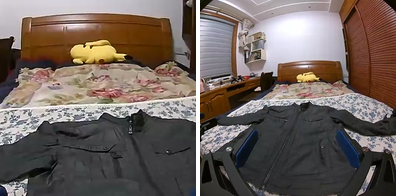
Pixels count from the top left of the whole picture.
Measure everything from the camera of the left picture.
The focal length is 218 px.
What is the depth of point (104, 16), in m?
1.849
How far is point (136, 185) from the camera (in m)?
0.434
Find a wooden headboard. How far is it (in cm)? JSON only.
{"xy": [95, 30], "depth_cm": 185.3}
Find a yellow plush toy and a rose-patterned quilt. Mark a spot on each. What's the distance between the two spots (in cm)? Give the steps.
Yellow plush toy: at (95, 51), depth: about 174.3 cm
Rose-patterned quilt: at (99, 84), depth: about 138.0 cm
Offset across the image: about 35.3 cm
Depth offset = 174.3 - 138.0 = 36.3 cm
Total distance = sqrt(offset across the image^2 + depth offset^2) = sqrt(35.3^2 + 36.3^2) = 50.6 cm
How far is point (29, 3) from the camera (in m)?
1.766
